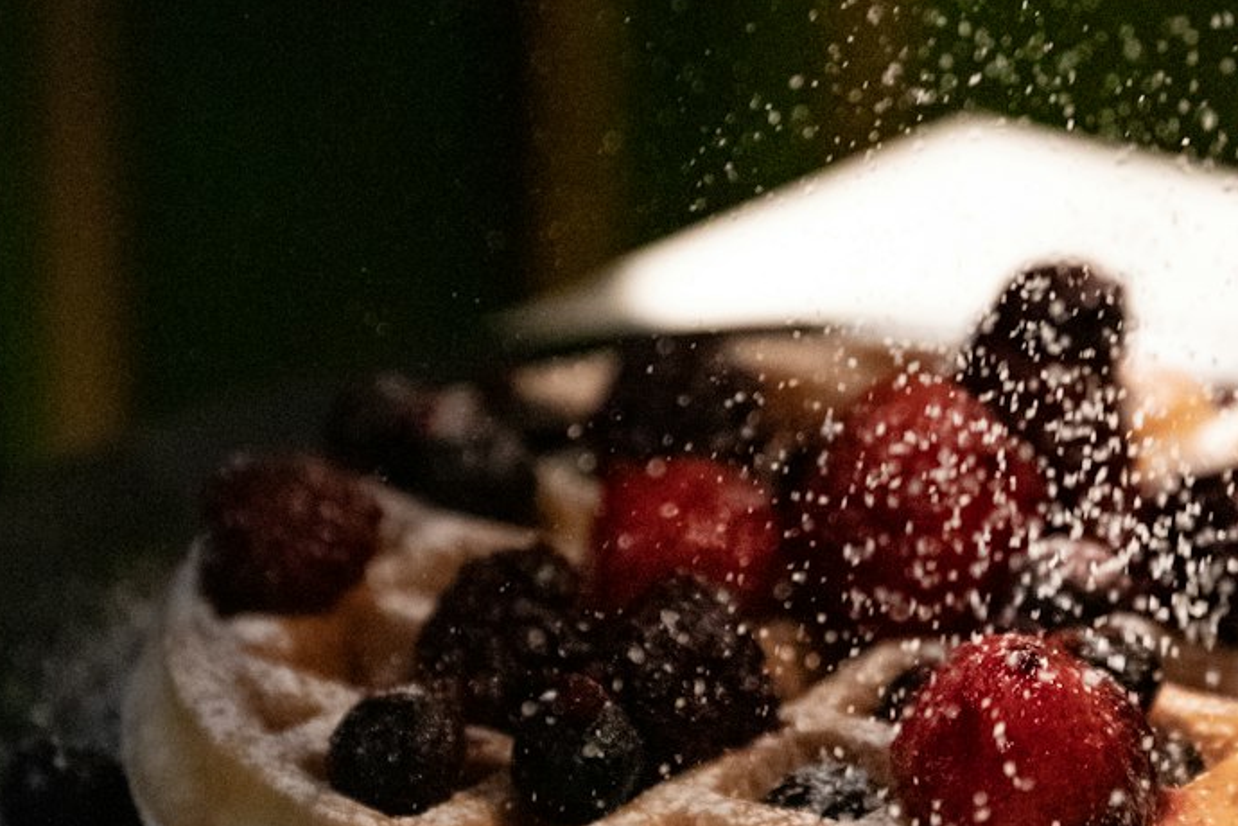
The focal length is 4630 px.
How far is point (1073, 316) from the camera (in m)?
0.580
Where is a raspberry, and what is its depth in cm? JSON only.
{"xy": [1023, 755], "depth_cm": 51.2}
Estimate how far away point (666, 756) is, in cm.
53.7
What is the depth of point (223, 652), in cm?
56.7
